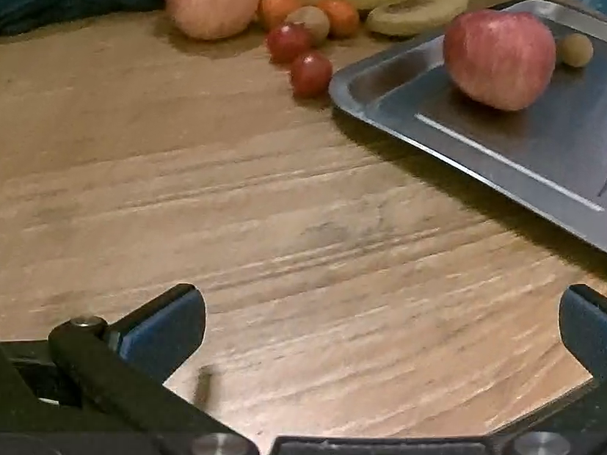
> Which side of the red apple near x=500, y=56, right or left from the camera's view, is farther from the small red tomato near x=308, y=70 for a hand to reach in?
Right
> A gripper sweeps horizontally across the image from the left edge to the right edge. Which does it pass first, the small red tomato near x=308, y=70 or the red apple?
The small red tomato
